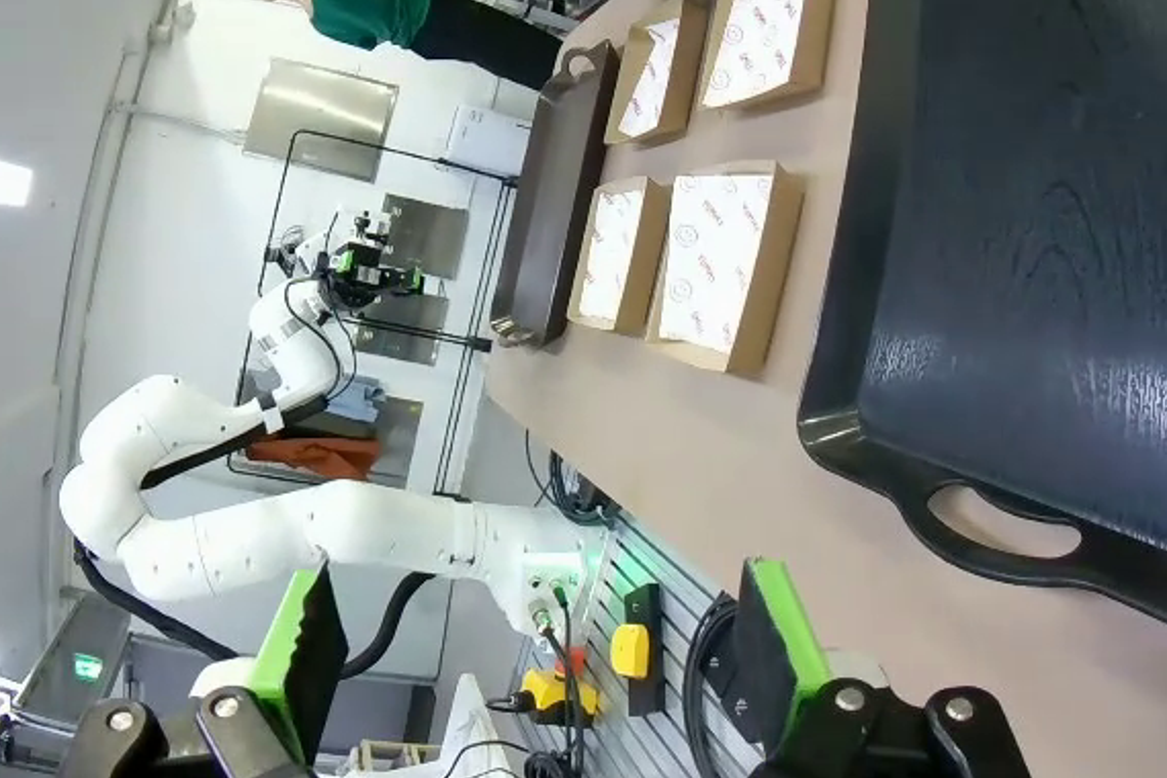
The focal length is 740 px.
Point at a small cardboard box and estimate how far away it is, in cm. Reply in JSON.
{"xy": [629, 263], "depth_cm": 65.0}
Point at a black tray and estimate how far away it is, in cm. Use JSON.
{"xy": [993, 355], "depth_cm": 28.9}
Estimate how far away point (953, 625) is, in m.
0.280
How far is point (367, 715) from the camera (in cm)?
420.8
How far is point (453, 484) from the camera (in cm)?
438.1
